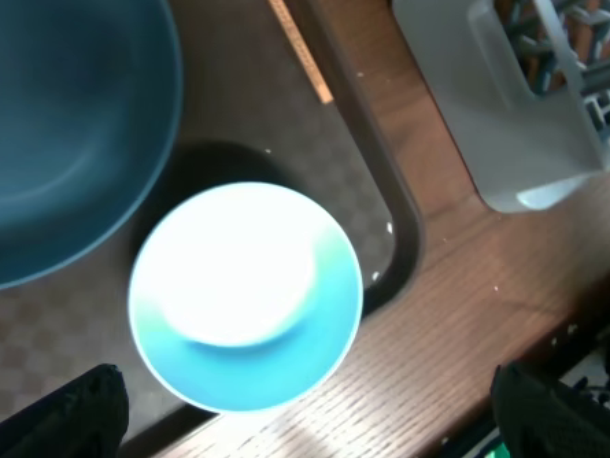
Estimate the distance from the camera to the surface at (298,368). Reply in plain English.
The surface at (298,368) sits about 25.3 cm away.
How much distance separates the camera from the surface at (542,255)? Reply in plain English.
Looks like 33.6 cm.
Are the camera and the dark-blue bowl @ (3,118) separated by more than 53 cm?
nope
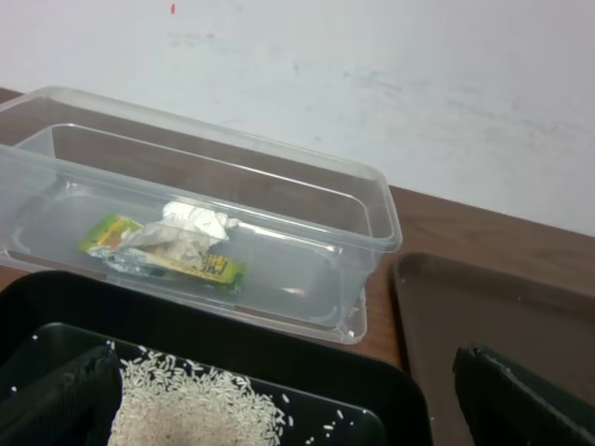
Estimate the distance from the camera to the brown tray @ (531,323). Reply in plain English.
The brown tray @ (531,323) sits about 41.6 cm away.
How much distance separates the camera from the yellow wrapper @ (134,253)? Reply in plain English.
Looks like 30.3 cm.
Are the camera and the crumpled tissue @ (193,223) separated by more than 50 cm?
nope
